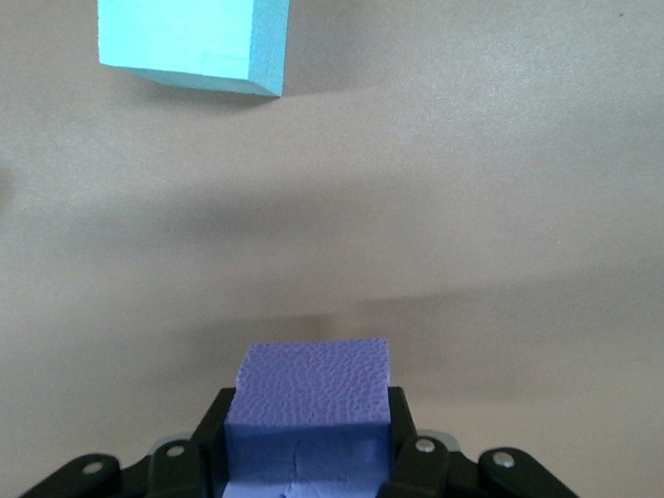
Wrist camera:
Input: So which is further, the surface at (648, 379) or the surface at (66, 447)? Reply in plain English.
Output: It's the surface at (66, 447).
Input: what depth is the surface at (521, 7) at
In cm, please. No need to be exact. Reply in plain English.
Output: It's 20 cm away.
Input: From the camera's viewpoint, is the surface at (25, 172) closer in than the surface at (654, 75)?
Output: no
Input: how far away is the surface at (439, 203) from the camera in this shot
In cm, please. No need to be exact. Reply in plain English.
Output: Looks like 23 cm.
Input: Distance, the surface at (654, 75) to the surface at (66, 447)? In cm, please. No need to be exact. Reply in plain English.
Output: About 41 cm.
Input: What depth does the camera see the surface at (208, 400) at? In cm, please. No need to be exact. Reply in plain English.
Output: Somewhere near 27 cm.
